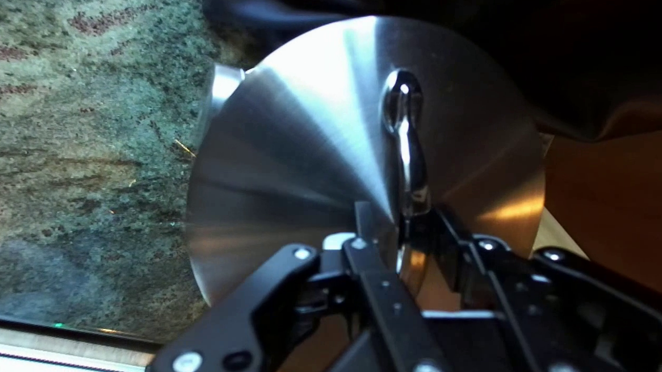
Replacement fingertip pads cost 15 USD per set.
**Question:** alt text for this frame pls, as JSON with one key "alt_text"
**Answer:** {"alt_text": "Black robot gripper at the arched handle of a shiny round metal lid, beside a mottled green surface"}

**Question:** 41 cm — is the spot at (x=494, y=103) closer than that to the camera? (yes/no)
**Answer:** yes

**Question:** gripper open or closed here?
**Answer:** Mostly closed, fingers around the handle

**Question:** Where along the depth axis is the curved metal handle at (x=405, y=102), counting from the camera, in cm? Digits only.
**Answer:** 16.1

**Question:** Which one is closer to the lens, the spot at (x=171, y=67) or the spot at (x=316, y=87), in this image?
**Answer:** spot at (x=316, y=87)

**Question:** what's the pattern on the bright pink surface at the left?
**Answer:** It's green, not pink, with a mottled pattern

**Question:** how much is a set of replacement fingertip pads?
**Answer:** 15 USD

